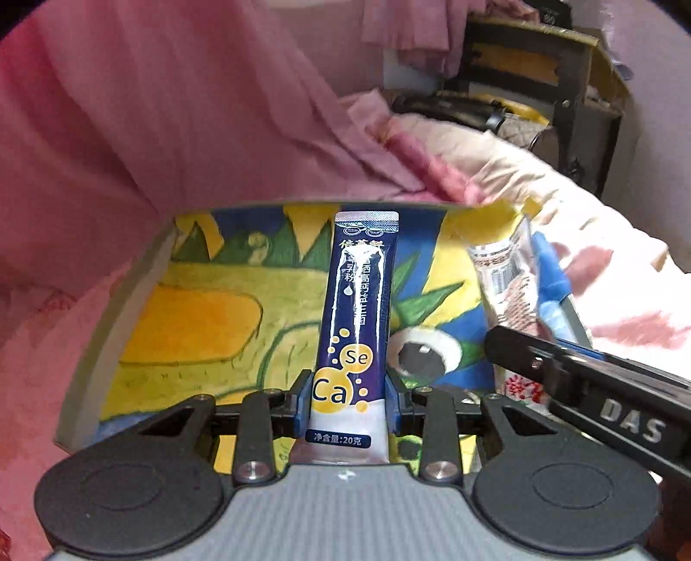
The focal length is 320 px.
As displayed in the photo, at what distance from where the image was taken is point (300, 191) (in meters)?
0.385

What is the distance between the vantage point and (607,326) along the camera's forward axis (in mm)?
210

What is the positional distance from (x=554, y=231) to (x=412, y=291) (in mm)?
152

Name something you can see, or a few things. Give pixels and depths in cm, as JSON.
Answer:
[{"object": "pink curtain", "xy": [130, 108], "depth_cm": 27.8}, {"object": "dark blue milk powder stick", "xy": [359, 311], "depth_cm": 15.5}]

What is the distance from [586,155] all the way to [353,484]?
1.881 metres

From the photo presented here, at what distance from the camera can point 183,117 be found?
1.109 feet

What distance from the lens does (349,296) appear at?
159mm

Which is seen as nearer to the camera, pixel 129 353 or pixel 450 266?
pixel 129 353

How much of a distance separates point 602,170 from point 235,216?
1767 millimetres

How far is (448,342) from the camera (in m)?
0.218

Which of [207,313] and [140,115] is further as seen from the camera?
[140,115]

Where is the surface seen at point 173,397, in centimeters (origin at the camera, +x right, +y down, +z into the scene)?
(-12.0, 6.7, 19.1)

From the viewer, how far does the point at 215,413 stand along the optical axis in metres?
0.088

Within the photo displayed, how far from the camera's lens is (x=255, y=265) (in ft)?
0.901

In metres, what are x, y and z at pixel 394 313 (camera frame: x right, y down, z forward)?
(0.035, 0.010, 0.238)

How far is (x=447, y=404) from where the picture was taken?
91 millimetres

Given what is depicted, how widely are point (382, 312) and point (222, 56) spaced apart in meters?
0.397

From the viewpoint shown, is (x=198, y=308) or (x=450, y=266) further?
(x=450, y=266)
